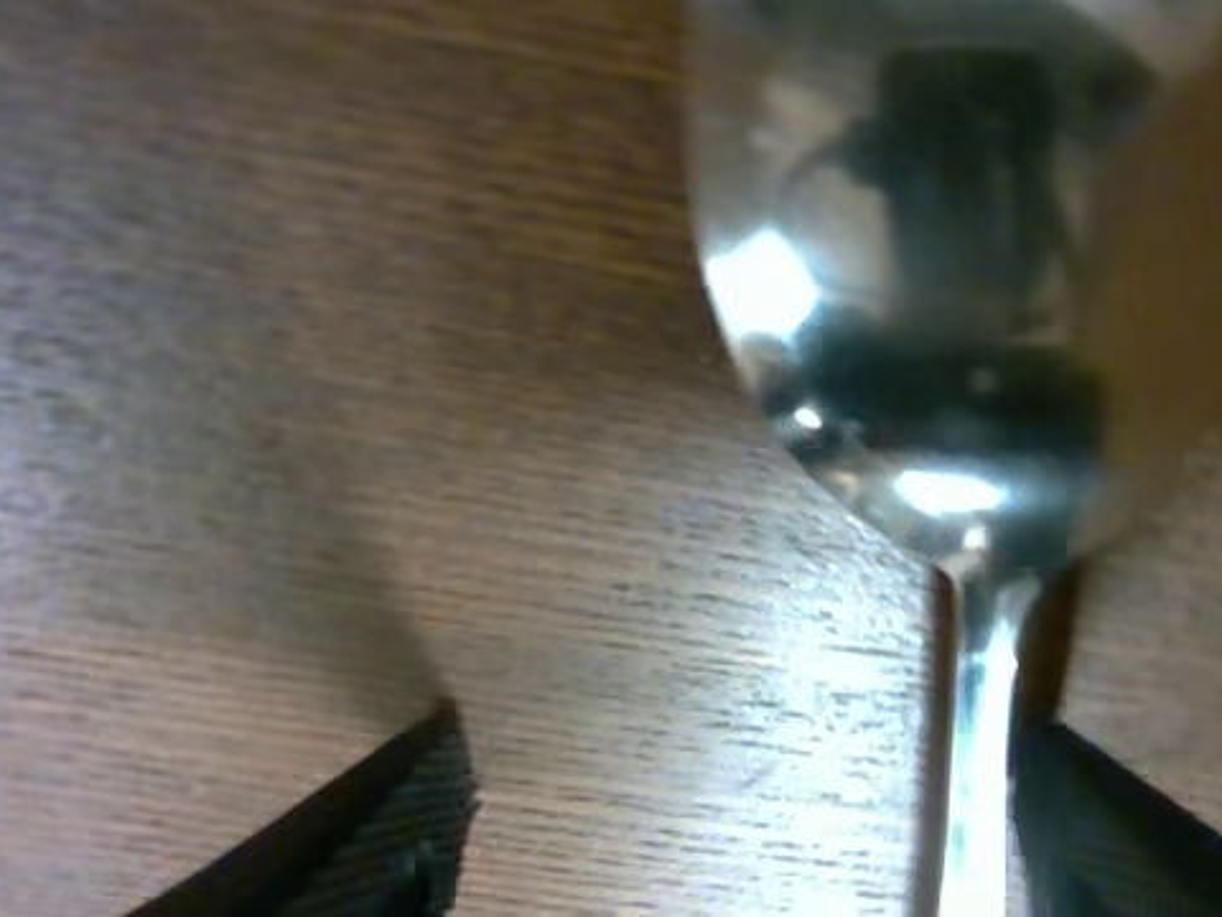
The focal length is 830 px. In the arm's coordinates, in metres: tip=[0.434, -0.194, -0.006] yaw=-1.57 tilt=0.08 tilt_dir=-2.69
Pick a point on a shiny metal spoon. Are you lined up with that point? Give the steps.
Shiny metal spoon: at (996, 281)
Going straight down, the gripper lands at: (731, 747)
Offset right in the picture ≈ 0.020 m
Offset up in the picture ≈ 0.058 m
Picture right, in the arm's axes = (cos(yaw), sin(yaw)) = (cos(-1.57), sin(-1.57)) = (0.001, -1.000)
Picture up, in the arm's axes = (-sin(yaw), cos(yaw)) = (1.000, 0.001)
Move = offset right × picture right + offset up × picture up = 0.020 × (0.001, -1.000) + 0.058 × (1.000, 0.001) = (0.058, -0.020) m
Goal = tip + move = (0.434, -0.194) + (0.058, -0.020) = (0.492, -0.214) m
Length of the move = √(0.058² + (-0.020)²) = 0.061 m
Lined up (within 0.02 m)? 0.061 ≥ 0.02, so no
